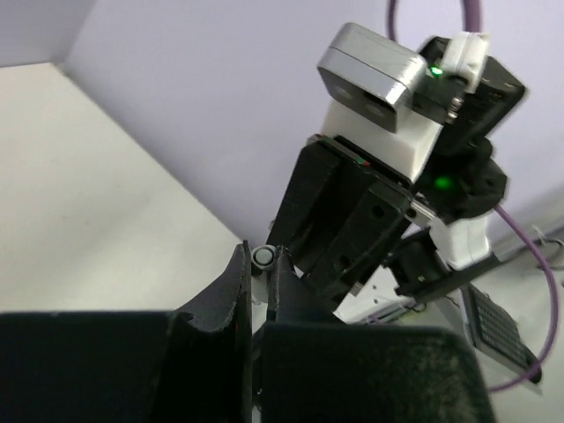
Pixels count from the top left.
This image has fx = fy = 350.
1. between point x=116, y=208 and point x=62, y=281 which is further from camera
Point x=116, y=208
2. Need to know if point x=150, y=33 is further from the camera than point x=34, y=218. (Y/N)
Y
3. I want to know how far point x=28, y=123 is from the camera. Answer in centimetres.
62.2 centimeters
